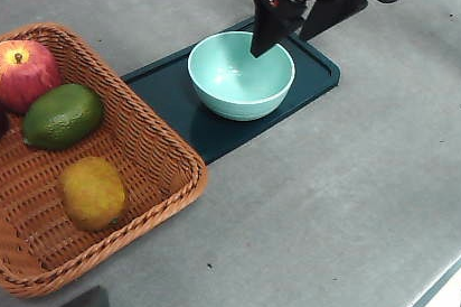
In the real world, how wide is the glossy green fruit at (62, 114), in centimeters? Approx. 5.6 centimeters.
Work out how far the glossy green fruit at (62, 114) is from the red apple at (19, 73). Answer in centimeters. Approx. 5.9 centimeters.
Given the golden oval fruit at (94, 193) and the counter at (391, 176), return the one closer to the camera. The golden oval fruit.
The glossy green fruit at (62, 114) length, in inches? Approx. 3.3 inches.
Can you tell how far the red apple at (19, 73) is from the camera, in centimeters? Approx. 50.5 centimeters.
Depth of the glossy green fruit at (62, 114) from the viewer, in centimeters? Approx. 50.2 centimeters.
